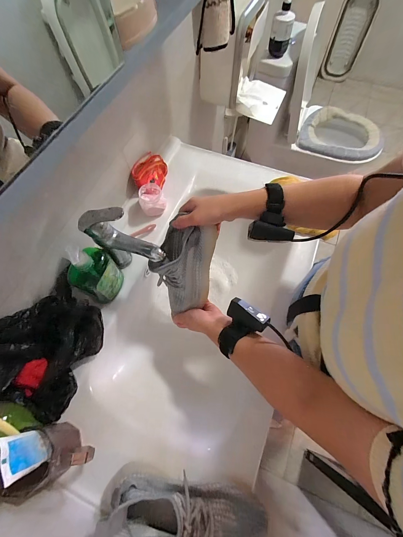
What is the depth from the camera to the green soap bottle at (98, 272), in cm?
45.7
